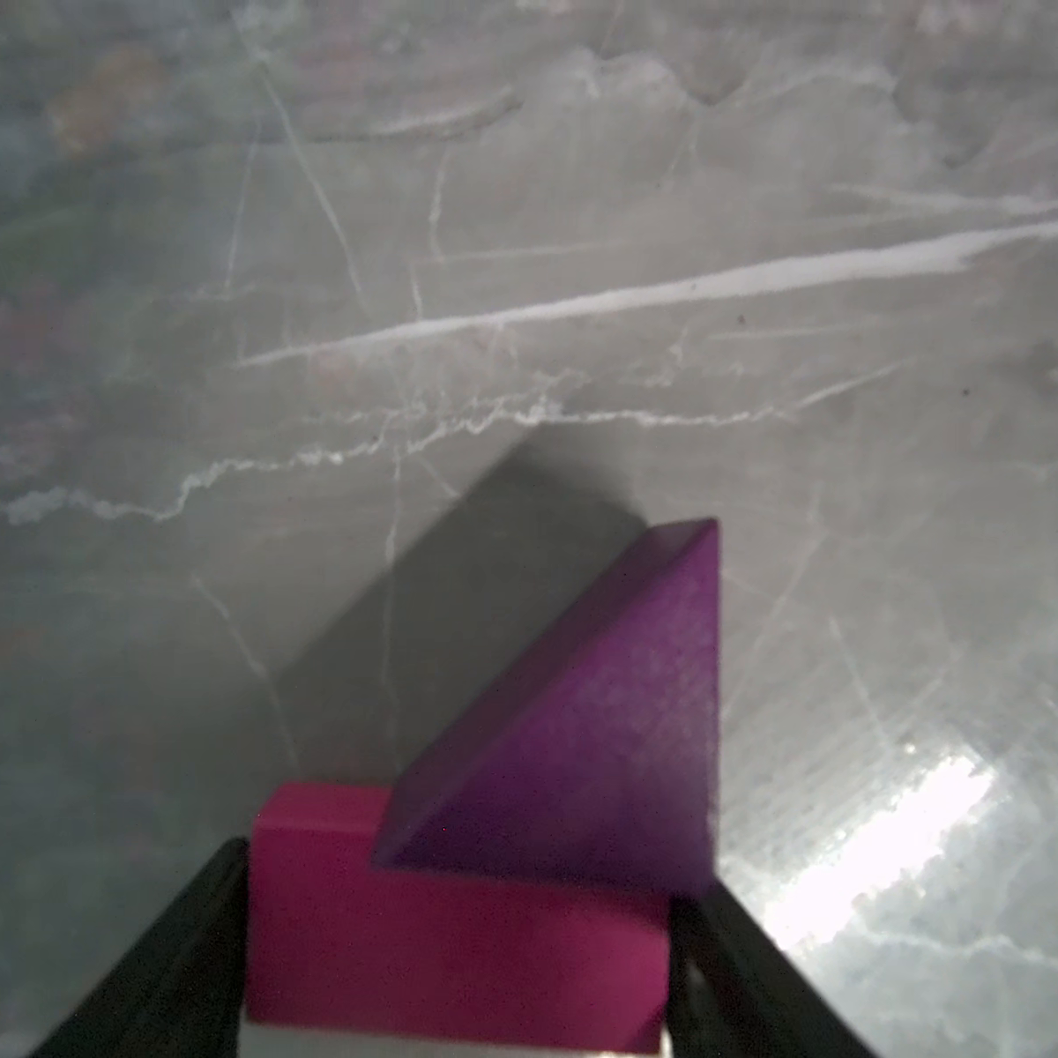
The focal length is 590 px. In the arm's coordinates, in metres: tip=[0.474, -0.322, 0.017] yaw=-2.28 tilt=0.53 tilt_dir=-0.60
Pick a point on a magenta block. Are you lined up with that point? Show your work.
Magenta block: pixel (451, 942)
Going straight down, the gripper lands at: (471, 867)
Offset right in the image ≈ -0.002 m
Offset up in the image ≈ -0.002 m
Image right, in the arm's axes = (cos(yaw), sin(yaw)) = (cos(-2.28), sin(-2.28)) = (-0.651, -0.759)
Image up, in the arm's axes = (-sin(yaw), cos(yaw)) = (0.759, -0.651)
Move = offset right * image right + offset up * image up = -0.002 * (-0.651, -0.759) + (-0.002) * (0.759, -0.651) = (0.000, 0.003) m
Goal = tip + move = (0.474, -0.322) + (0.000, 0.003) = (0.474, -0.319) m
Length of the move = sqrt(0.000^2 + 0.003^2) = 0.003 m
Lined up (within 0.02 m)? 0.003 < 0.02, so yes
